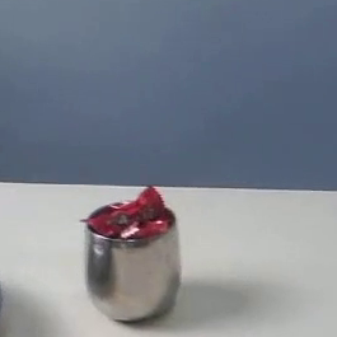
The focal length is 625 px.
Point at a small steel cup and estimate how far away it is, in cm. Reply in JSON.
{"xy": [133, 270], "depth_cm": 43.8}
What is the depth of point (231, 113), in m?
0.885
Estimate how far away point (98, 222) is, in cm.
44.9
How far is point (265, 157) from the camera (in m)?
0.915
